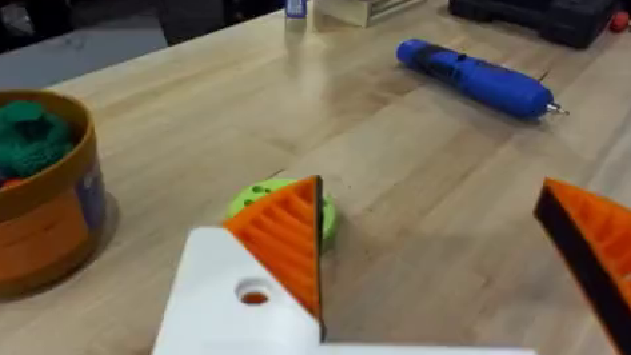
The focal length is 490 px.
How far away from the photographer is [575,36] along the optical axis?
727 mm

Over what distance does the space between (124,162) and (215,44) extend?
29.4 centimetres

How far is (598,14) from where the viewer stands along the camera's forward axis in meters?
0.718

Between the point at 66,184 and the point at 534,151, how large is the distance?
444mm

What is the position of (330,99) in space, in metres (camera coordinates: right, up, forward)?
(0.018, 0.095, 0.589)

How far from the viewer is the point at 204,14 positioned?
314.1 centimetres

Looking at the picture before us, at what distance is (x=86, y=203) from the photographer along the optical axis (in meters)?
0.344

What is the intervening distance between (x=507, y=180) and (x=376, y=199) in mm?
136

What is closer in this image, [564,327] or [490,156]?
[564,327]

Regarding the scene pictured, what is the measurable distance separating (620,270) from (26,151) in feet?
1.180

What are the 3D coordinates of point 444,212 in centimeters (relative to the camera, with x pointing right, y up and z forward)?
(11.6, -3.2, 43.5)

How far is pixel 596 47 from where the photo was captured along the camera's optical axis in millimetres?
747

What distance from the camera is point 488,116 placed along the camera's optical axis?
0.570 m

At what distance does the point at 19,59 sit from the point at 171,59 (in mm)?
983

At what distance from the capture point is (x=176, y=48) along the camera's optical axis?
68.9cm

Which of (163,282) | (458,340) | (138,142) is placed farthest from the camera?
(138,142)

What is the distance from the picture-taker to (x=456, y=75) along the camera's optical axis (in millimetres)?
591

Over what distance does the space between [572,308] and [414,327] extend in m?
0.123

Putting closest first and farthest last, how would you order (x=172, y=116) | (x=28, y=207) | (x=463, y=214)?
(x=28, y=207), (x=463, y=214), (x=172, y=116)

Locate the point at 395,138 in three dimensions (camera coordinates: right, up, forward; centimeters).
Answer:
(8.7, 4.3, 52.7)

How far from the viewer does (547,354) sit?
32.9 centimetres

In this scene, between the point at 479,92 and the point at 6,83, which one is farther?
the point at 6,83

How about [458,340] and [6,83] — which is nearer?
[458,340]
